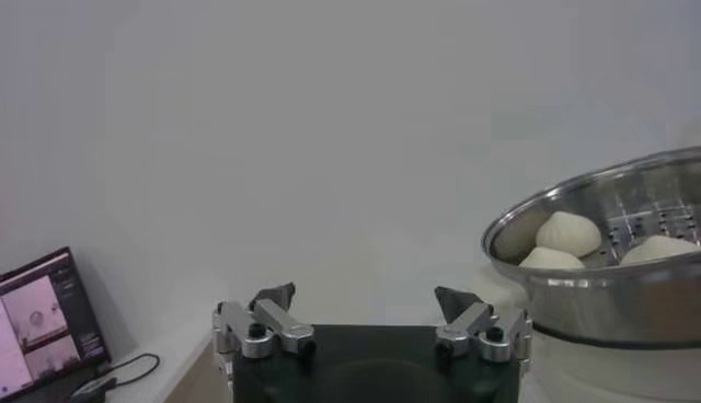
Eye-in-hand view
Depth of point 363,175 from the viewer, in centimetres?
approximately 70.9cm
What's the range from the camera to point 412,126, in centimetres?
approximately 68.9cm
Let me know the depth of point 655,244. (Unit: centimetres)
approximately 32.9cm
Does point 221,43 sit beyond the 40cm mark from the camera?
yes
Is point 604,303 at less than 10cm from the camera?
no
